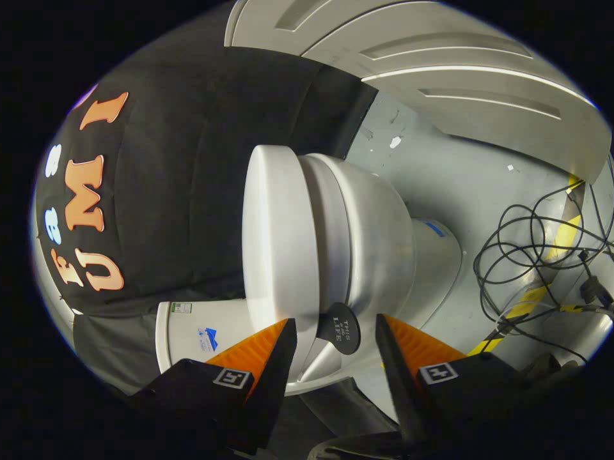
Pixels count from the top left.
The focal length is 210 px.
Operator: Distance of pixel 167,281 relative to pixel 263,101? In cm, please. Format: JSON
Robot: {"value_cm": 116.3}
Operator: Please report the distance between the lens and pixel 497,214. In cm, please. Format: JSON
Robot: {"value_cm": 26.0}
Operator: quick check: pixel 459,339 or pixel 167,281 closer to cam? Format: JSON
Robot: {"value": "pixel 459,339"}
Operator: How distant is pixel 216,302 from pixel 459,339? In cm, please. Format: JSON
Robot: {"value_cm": 63.6}
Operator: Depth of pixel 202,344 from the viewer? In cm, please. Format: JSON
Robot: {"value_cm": 41.7}
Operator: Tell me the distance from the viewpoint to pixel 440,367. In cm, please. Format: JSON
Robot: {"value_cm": 5.2}
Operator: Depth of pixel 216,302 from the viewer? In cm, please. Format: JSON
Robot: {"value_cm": 55.6}
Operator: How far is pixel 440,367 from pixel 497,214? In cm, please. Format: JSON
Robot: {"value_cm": 36.9}
